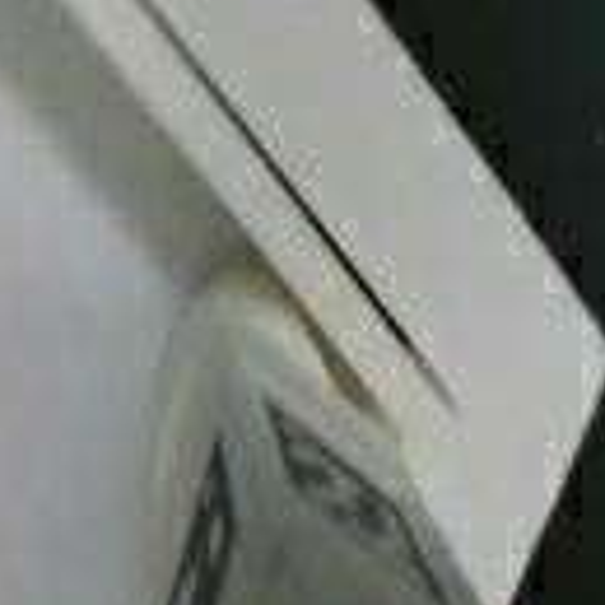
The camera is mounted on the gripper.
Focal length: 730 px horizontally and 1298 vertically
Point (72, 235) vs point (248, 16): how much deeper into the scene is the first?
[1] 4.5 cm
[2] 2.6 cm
2
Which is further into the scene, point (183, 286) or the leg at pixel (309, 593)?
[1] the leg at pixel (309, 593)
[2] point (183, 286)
2
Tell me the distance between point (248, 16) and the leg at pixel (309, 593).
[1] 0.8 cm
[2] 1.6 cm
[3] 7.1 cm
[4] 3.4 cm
3
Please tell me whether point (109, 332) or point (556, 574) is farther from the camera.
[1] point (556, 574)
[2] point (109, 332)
1
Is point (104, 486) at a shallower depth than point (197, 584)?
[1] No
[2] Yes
1
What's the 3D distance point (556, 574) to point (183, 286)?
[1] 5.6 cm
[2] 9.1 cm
2
